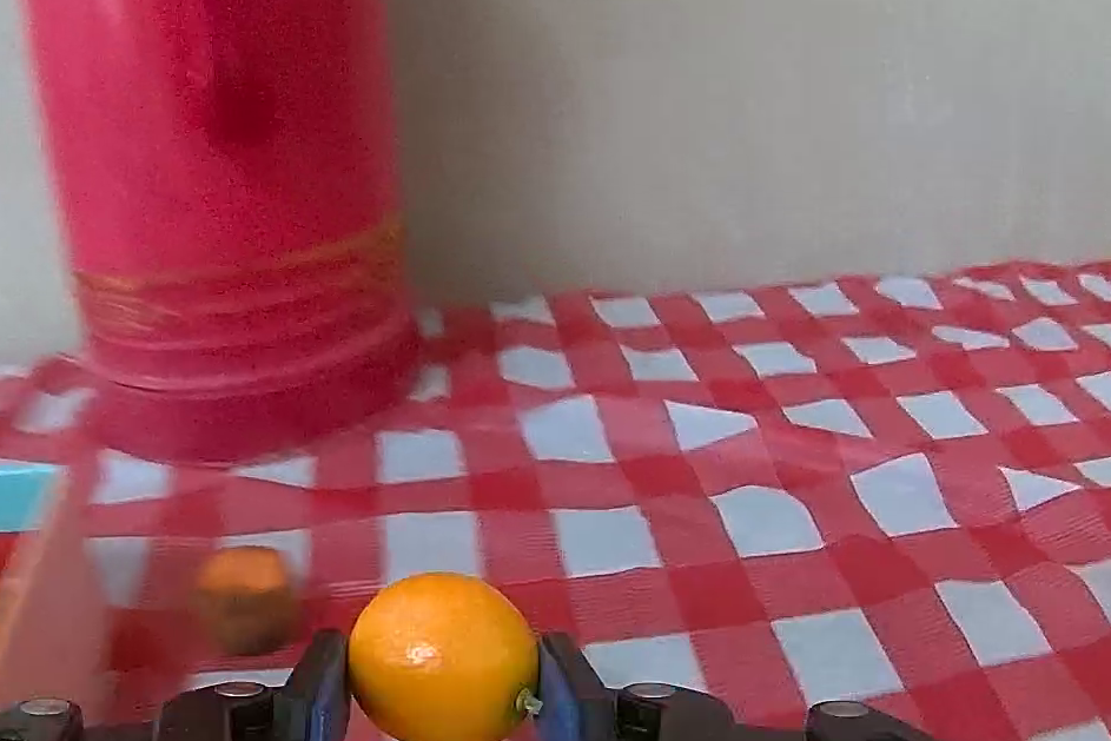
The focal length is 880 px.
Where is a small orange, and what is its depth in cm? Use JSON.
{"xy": [441, 655], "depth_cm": 12.7}
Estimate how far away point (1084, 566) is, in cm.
23.9
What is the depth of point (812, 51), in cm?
41.8
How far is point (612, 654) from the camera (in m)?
0.238
